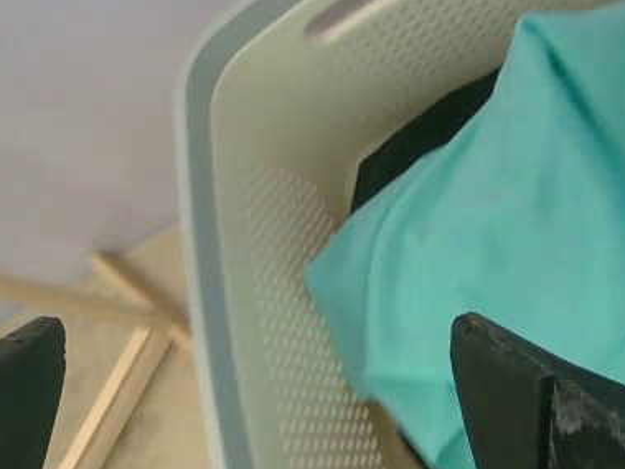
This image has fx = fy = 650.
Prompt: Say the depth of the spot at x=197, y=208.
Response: 36.8 cm

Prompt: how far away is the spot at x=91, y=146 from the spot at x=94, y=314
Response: 13.8 cm

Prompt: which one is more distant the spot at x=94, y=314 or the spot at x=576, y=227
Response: The spot at x=94, y=314

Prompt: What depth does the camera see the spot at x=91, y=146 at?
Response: 52.2 cm

